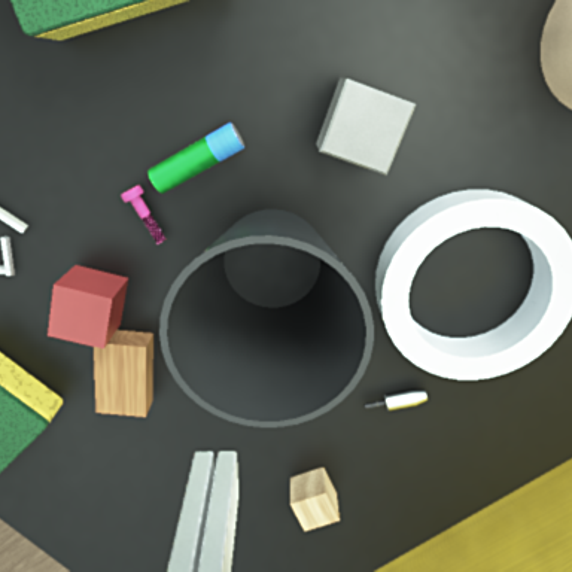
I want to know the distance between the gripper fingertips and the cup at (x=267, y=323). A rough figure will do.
Distance is 17 cm.
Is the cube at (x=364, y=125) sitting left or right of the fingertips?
Right, no doubt.
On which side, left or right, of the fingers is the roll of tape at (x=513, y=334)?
Looks like right.
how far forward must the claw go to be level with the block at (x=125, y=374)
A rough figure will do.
It's 17 cm.
